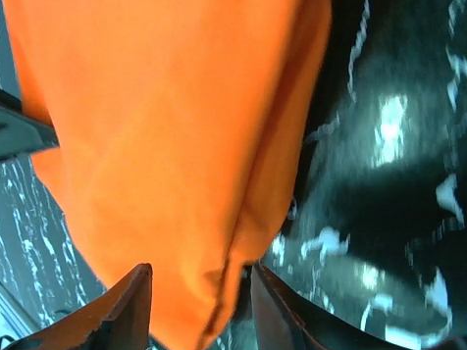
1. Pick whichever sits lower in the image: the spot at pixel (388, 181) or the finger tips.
the finger tips
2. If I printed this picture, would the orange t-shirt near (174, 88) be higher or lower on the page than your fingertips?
higher
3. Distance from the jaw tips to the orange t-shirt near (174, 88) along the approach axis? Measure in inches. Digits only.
2.0
